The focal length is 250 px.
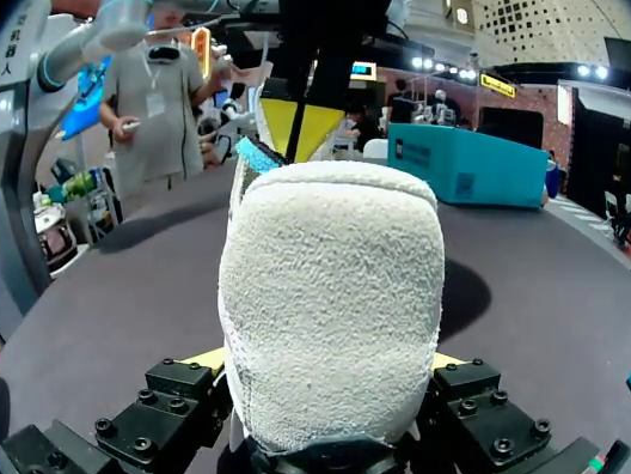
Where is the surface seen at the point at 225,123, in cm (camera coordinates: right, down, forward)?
(-110.7, -140.0, 273.7)

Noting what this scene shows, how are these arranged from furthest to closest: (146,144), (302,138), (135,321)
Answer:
(146,144) > (135,321) > (302,138)

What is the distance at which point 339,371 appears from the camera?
0.057 meters

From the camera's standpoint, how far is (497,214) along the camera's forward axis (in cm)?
37.3

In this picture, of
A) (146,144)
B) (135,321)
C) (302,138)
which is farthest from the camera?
(146,144)

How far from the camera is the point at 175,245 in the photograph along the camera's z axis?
0.972 ft

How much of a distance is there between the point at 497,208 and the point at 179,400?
0.542m

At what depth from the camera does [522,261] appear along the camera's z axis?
0.231 meters

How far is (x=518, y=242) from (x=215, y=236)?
1.395 ft

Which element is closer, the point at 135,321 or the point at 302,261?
the point at 302,261

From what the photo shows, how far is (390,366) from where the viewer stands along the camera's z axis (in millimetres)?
59

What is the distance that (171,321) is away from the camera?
6.75 inches

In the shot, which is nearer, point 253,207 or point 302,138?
point 253,207

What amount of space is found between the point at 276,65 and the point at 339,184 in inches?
4.04

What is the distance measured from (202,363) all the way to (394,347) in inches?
2.87

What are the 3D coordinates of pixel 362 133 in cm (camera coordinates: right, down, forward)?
(51.5, -116.2, 261.4)

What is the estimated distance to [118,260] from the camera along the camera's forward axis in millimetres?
267

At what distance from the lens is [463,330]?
152 mm

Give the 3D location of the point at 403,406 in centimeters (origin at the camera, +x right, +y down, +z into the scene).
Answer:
(2.5, 4.8, 5.7)

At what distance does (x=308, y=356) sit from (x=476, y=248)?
0.947ft

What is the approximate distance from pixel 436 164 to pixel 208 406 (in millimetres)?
499

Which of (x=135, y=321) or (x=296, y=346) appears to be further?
(x=135, y=321)

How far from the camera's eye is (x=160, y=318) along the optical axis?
17.4 cm
